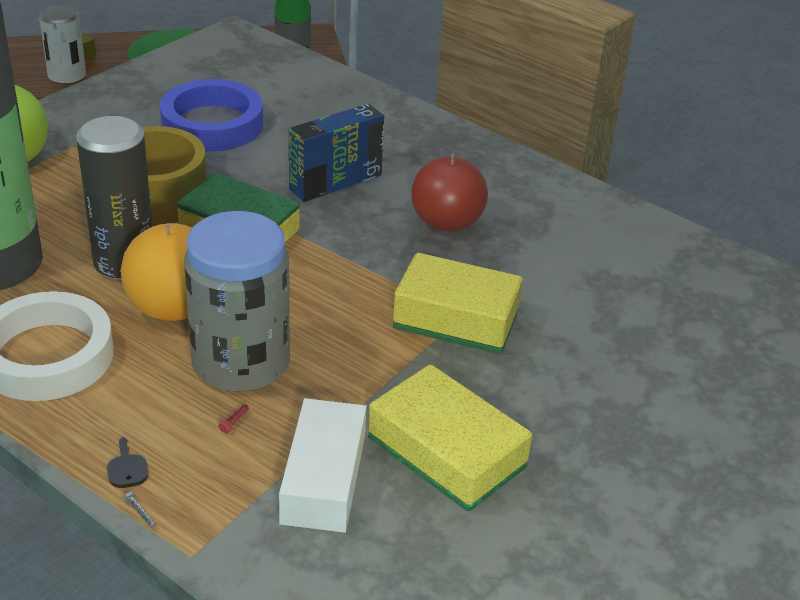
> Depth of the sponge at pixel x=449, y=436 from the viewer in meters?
0.870
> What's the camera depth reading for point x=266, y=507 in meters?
0.856
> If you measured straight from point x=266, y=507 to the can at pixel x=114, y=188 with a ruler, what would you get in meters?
0.299
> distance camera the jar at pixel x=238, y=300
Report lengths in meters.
0.883
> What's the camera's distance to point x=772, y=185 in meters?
2.459
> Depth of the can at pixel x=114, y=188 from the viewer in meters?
0.984
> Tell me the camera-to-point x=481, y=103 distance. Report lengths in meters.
2.335
